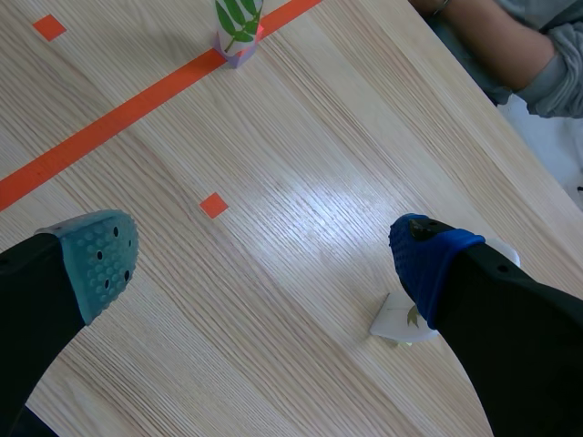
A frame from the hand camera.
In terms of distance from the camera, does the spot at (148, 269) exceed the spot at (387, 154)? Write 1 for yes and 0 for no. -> 0
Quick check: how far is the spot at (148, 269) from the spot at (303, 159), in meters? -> Around 0.189 meters.
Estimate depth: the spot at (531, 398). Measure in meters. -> Around 0.070 meters.
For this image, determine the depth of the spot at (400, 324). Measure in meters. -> Around 0.332 meters.
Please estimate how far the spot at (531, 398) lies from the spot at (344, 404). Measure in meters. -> Around 0.314 meters.
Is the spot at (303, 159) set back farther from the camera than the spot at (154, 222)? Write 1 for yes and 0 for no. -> 1
